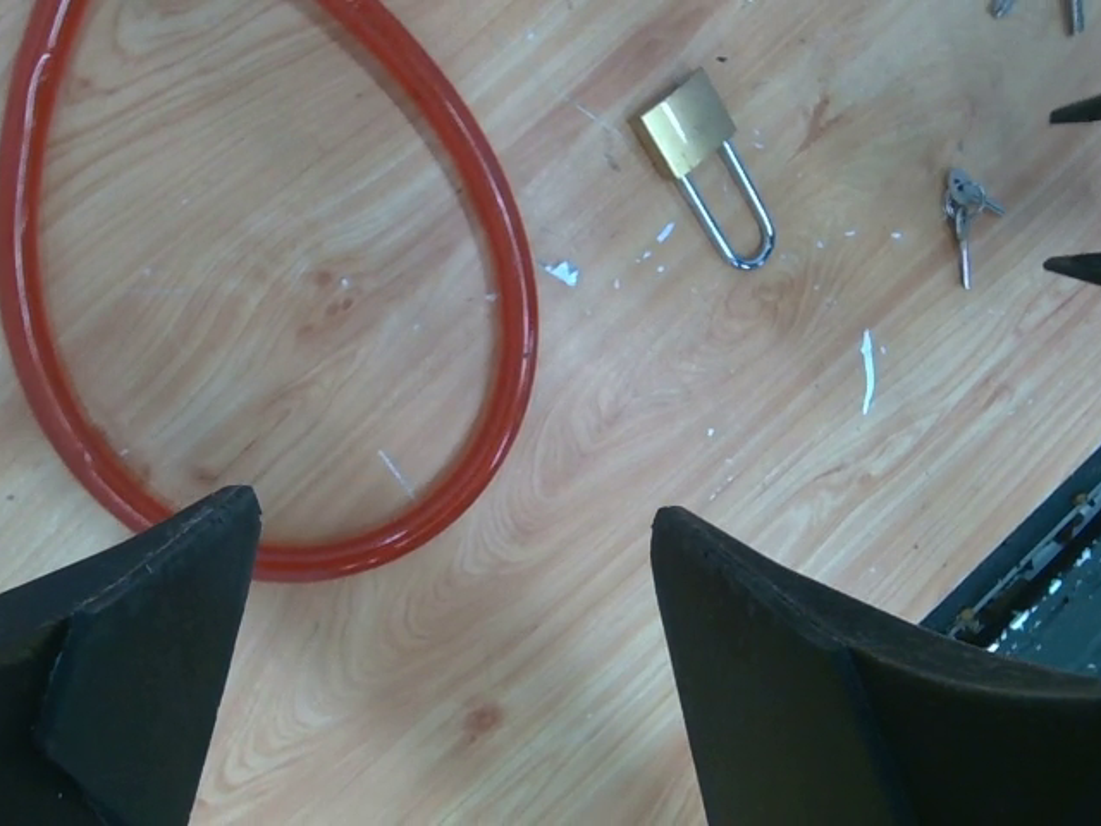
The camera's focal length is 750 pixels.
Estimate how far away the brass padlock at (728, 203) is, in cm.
28.0
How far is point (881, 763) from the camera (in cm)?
6.8
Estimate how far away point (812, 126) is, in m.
0.278
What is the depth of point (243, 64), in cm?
23.4
